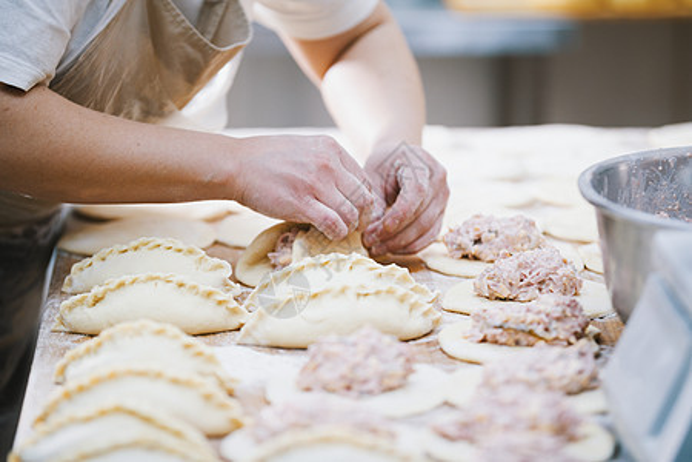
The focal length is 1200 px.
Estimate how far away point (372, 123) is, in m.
1.395
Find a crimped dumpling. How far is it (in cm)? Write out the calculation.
Location: (337, 302)
Opposite edges: (246, 307), (437, 294)
Size in the image = √((437 − 246)² + (307 − 294)²) = 191 px
Actual size ≈ 15.5 cm
Distance = focal length × actual size ÷ size in the image = 1200 × 15.5 ÷ 191 = 97.4 cm
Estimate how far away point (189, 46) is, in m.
1.255
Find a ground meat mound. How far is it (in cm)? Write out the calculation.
Location: (316, 419)
Opposite edges: (251, 424), (383, 419)
Size in the image = √((383 − 251)² + (424 − 419)²) = 132 px
Actual size ≈ 8.7 cm
Distance = focal length × actual size ÷ size in the image = 1200 × 8.7 ÷ 132 = 79.1 cm
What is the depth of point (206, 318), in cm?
99.2
